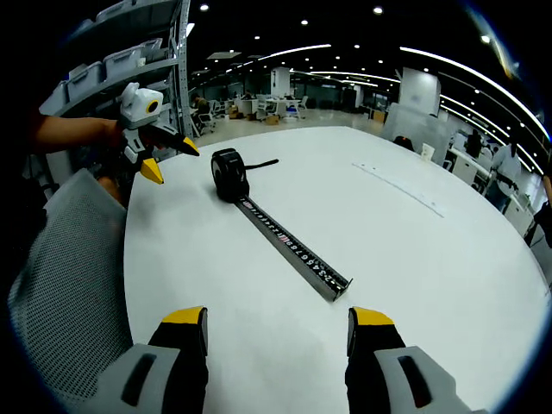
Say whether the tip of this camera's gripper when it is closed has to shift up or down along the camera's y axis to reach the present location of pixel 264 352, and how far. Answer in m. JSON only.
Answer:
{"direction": "down", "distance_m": 0.058}

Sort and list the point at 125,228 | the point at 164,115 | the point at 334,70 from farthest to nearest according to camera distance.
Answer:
1. the point at 334,70
2. the point at 164,115
3. the point at 125,228

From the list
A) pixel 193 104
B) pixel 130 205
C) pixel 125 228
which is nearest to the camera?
pixel 125 228

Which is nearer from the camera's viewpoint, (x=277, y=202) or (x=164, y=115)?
(x=277, y=202)

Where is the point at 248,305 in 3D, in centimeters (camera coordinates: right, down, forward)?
(-3.1, 8.8, 17.3)

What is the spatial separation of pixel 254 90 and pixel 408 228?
6309 millimetres

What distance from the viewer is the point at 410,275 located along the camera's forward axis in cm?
19.4

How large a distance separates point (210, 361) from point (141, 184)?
48.5 cm

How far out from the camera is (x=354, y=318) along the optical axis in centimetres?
8.5

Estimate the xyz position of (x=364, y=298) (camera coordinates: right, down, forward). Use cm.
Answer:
(9.7, 8.8, 17.7)

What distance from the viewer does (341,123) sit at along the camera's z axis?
405.1cm

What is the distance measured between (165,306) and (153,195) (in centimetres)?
29.2

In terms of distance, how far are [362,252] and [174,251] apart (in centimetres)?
26.2

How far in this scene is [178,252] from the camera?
8.79 inches

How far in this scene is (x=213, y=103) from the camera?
4026mm

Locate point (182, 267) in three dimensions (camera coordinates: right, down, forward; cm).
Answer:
(-12.2, 6.0, 20.4)

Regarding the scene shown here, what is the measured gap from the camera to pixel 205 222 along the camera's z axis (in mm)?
273

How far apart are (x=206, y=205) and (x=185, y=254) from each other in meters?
0.115

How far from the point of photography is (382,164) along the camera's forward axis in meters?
0.507

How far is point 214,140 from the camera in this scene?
3.105m

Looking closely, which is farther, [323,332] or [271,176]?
[271,176]

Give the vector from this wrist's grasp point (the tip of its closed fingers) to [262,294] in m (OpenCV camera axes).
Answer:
(-0.021, 0.017, 0.058)

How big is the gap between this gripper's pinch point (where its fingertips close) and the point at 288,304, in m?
0.057

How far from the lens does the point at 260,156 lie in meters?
0.495

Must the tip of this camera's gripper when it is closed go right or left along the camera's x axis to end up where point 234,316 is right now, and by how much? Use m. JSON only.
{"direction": "left", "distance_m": 0.049}

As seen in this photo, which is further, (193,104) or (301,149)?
(193,104)

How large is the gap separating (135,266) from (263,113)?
16.174ft
